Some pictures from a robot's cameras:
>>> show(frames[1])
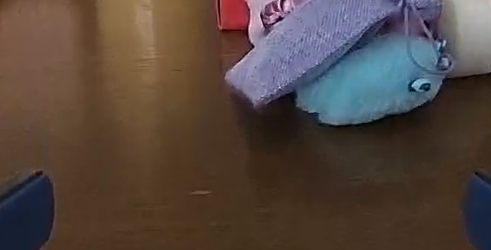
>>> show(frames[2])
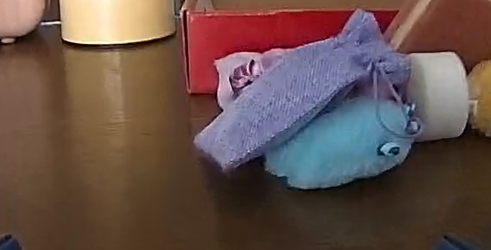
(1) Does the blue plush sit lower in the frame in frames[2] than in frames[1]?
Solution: Yes
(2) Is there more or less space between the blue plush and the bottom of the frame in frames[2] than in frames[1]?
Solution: Less
